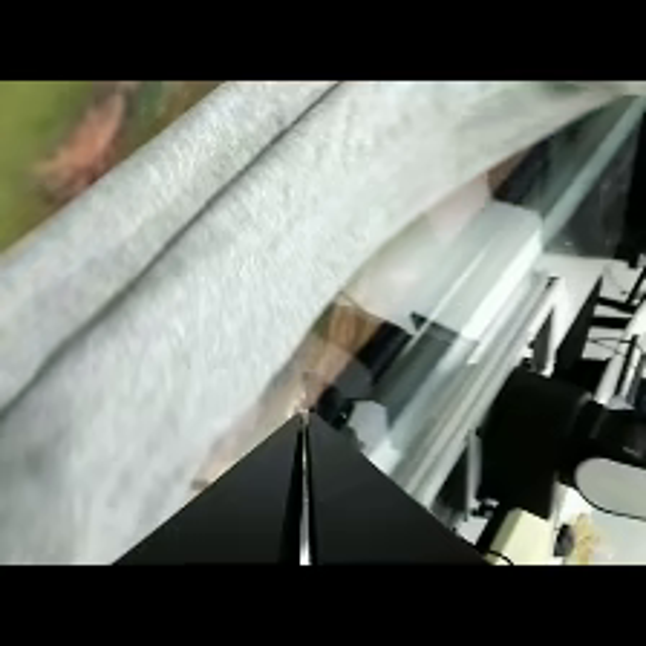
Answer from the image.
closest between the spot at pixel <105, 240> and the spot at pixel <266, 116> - The spot at pixel <105, 240>.
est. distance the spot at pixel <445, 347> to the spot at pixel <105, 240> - 38cm.
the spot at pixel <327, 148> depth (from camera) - 32cm.
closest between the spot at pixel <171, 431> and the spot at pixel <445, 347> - The spot at pixel <171, 431>.
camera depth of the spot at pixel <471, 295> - 60cm.
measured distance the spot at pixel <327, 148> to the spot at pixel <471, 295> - 31cm.
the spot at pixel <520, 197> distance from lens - 62cm.
